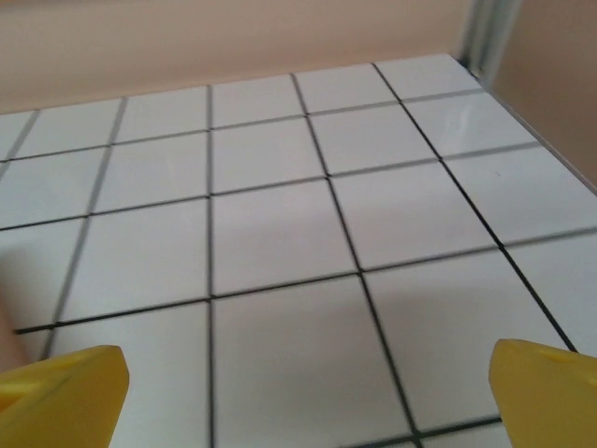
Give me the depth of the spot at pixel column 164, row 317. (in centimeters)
23.3 cm.
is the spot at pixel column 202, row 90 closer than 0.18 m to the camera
Nope.
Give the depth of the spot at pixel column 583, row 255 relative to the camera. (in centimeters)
24.4 cm.
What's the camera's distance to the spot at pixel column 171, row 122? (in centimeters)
39.0 cm.
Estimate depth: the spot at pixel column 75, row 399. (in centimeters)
7.5 cm.
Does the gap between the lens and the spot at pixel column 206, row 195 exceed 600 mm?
Nope.
